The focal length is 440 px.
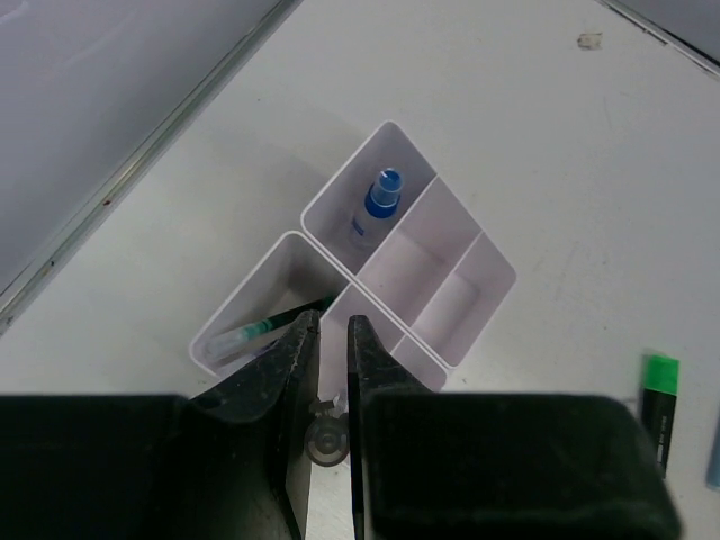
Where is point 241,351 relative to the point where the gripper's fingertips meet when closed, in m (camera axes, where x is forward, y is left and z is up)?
(0.139, 0.067, -0.034)

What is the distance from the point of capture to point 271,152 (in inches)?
16.41

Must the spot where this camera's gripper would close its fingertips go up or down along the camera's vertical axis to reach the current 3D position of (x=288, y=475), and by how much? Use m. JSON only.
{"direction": "down", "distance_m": 0.020}

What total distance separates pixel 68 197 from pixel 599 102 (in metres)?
0.540

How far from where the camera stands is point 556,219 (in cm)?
42.9

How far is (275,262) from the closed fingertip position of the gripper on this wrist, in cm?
14.1

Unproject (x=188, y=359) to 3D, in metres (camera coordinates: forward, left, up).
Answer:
(0.375, 0.139, -0.072)

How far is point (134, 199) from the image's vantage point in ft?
1.302

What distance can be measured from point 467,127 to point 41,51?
358 millimetres

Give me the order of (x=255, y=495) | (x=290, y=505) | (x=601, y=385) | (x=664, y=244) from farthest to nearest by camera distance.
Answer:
(x=664, y=244)
(x=601, y=385)
(x=290, y=505)
(x=255, y=495)

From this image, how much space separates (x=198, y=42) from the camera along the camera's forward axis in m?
0.427

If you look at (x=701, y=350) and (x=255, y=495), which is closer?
(x=255, y=495)

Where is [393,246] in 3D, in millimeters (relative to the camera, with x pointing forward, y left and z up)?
(405, -38, 25)

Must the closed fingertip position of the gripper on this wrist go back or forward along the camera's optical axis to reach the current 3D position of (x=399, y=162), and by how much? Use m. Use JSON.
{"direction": "forward", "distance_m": 0.163}

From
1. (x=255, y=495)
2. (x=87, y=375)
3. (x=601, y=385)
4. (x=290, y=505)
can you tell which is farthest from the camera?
(x=601, y=385)

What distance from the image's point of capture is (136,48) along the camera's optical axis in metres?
0.370

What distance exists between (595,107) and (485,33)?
0.458 feet

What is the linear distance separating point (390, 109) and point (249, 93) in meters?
0.139

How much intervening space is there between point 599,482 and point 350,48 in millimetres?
482

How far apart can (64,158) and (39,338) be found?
15.5 cm

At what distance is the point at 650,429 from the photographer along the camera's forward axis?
0.387 m

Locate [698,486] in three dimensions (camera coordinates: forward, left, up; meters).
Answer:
(0.390, -0.309, -0.189)

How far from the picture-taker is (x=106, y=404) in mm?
34

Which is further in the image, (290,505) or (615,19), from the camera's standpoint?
(615,19)

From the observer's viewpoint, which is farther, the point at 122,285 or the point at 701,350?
the point at 701,350

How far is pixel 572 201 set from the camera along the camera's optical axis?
0.434 metres

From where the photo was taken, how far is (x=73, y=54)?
0.324 m
